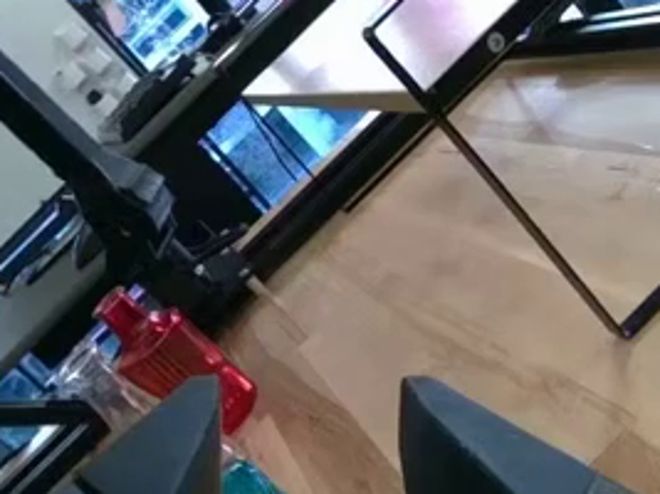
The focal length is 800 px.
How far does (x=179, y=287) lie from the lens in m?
0.749

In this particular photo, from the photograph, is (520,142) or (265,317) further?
(265,317)

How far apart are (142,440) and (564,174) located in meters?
0.482

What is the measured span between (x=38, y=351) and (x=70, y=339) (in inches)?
1.85

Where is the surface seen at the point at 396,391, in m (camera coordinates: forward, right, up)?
(0.468, 0.037, -0.083)

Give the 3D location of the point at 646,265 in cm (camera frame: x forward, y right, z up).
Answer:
(40.5, 15.1, -0.9)

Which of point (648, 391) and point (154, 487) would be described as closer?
point (154, 487)

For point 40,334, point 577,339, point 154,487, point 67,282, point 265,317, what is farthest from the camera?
point 67,282

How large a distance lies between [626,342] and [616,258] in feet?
0.209

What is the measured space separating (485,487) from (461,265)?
0.456 metres

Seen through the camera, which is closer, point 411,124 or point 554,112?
point 554,112

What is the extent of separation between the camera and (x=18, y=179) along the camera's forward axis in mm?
3274

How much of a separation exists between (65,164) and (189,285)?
6.30 inches

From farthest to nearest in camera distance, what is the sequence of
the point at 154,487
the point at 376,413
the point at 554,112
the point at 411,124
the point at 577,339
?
1. the point at 411,124
2. the point at 554,112
3. the point at 376,413
4. the point at 577,339
5. the point at 154,487

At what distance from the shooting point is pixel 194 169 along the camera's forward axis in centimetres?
115.2

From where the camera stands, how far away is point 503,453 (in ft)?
0.269

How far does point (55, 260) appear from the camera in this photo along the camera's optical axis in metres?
1.360

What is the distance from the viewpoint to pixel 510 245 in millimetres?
508

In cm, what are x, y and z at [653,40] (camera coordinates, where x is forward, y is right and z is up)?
(59.2, 22.4, 14.4)

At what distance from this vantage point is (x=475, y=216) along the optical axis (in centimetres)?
57.1

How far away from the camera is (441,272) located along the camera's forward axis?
1.775 ft

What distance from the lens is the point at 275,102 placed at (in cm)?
60.0

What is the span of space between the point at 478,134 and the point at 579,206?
0.211 meters
